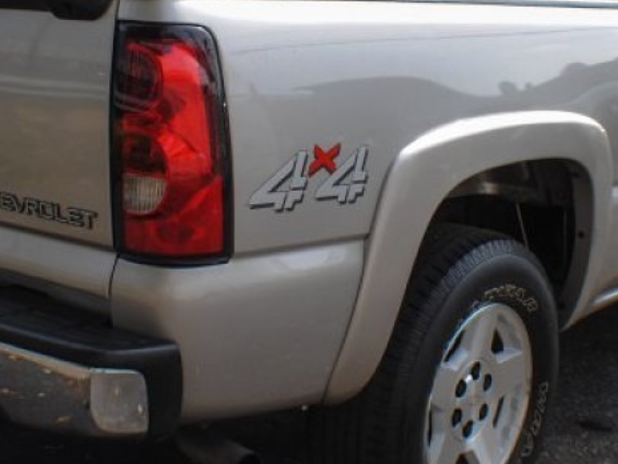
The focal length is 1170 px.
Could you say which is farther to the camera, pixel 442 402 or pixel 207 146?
pixel 442 402

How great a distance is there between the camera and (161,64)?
7.31 ft

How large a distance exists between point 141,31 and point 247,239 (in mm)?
464

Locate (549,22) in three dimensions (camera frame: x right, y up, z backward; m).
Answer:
(0.66, 0.57, -3.17)

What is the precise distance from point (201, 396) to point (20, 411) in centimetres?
37

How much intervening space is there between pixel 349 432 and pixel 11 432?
4.85ft

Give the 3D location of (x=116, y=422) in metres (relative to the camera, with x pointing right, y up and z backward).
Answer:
(-0.38, -0.37, -2.30)

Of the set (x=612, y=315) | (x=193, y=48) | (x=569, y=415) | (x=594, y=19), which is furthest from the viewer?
(x=612, y=315)

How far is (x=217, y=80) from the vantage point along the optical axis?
2.27m

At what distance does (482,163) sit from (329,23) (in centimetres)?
60

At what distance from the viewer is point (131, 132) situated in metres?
2.26

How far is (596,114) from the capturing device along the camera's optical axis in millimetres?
3346

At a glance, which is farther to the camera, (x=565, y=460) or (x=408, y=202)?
(x=565, y=460)

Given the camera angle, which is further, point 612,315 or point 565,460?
point 612,315

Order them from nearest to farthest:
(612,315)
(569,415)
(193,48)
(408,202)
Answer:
(193,48) → (408,202) → (569,415) → (612,315)

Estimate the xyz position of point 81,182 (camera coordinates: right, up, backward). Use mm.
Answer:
(-462, 102, -2360)

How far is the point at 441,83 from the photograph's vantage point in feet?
9.06

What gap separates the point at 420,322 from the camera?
279 centimetres

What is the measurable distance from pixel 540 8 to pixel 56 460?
6.56ft

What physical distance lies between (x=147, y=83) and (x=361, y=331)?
2.49 feet

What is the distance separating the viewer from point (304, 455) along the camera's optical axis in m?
2.91

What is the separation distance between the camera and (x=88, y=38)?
2295mm

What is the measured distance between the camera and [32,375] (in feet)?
7.67
